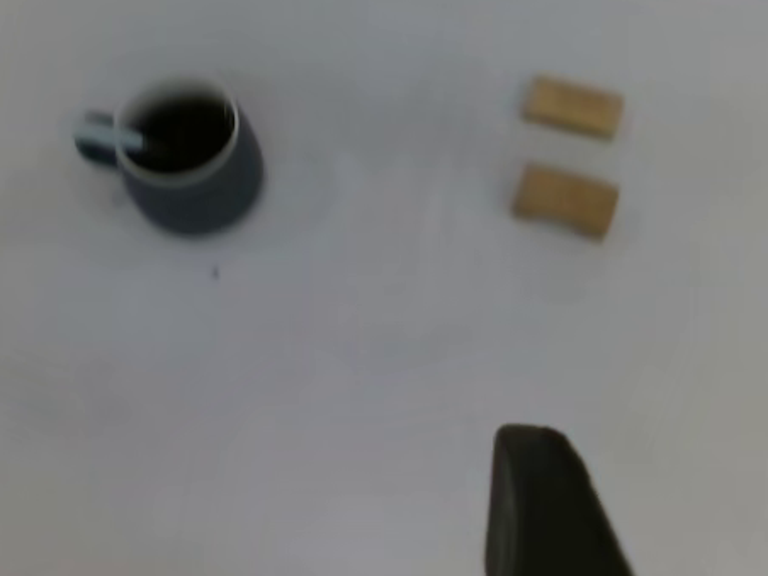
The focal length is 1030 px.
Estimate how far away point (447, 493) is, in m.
0.607
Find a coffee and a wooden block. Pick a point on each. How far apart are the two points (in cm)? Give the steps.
Coffee: pixel (186, 129), depth ≈ 67.4 cm
Wooden block: pixel (556, 196), depth ≈ 64.7 cm
Gap in the image plane ≈ 23.8 cm
Depth gap = 67.4 - 64.7 = 2.7 cm
Total distance = sqrt(gap in the image plane^2 + depth gap^2) = sqrt(23.8^2 + 2.7^2) = 24.0 cm
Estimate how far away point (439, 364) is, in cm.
63.8
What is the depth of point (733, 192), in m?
0.662
